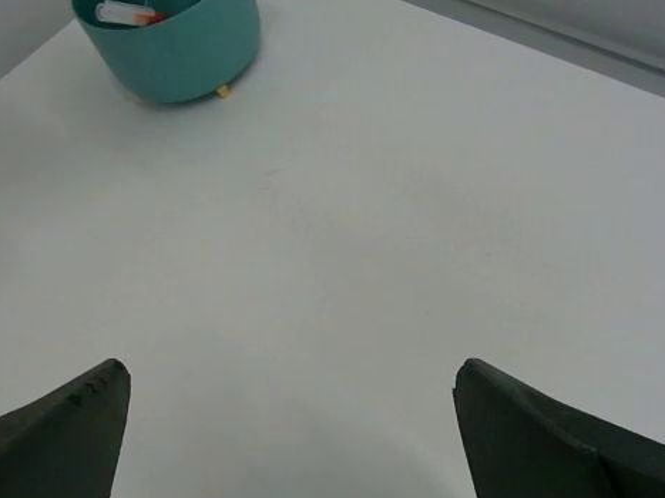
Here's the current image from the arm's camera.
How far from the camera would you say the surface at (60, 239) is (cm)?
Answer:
Maybe 45.0 centimetres.
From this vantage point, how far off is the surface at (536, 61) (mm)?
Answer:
About 465 millimetres.
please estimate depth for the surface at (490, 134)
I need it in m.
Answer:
The surface at (490, 134) sits about 0.434 metres away.
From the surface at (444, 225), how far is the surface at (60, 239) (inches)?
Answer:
About 12.1 inches, straight-line.
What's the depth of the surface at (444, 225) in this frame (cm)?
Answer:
Roughly 39.8 centimetres from the viewpoint.
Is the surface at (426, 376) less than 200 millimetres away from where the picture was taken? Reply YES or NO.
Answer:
NO
